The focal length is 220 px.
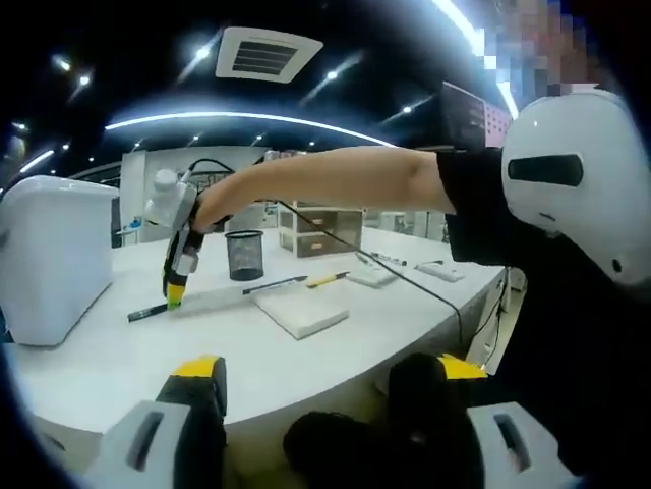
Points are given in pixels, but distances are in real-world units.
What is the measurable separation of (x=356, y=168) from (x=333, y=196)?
0.158 feet

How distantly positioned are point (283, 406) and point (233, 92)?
3.746 meters

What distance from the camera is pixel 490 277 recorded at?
0.475 meters

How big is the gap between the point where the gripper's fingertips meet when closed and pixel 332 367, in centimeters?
9.9

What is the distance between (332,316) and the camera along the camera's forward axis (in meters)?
0.280

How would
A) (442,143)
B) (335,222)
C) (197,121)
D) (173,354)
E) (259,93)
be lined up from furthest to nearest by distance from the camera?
(442,143)
(197,121)
(259,93)
(335,222)
(173,354)

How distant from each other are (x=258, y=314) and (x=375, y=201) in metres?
0.231

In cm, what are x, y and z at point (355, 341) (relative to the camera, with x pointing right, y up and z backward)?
(3.1, -10.0, -24.7)

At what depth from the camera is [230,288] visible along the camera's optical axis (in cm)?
38.7

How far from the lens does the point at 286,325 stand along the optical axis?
10.32 inches

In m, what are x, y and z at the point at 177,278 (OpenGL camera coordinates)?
(-0.220, -0.028, -0.253)

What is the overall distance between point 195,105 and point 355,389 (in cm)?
413.4

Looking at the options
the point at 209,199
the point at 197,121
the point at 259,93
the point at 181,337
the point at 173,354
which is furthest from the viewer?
the point at 197,121

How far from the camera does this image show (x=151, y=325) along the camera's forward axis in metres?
0.227

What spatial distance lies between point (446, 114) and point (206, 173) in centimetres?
527.3

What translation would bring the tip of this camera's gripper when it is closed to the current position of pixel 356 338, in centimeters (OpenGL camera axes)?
(3.6, -4.8, -12.9)

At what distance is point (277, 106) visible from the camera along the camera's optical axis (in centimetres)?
302.5

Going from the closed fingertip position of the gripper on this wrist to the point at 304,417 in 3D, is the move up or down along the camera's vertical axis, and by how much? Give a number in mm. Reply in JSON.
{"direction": "down", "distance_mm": 110}

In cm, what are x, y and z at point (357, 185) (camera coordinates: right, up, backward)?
(3.4, 9.0, -25.3)

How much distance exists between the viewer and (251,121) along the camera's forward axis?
3.622m

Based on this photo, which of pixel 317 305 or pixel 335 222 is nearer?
pixel 317 305

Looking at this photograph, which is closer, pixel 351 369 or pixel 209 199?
pixel 351 369

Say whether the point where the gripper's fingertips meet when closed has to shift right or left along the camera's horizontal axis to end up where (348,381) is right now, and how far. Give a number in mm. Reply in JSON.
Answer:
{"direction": "right", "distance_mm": 21}

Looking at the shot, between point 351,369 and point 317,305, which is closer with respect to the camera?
point 351,369

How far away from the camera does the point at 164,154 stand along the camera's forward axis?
361.8cm

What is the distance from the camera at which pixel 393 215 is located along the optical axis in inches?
172.66

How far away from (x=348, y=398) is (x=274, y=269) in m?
0.381
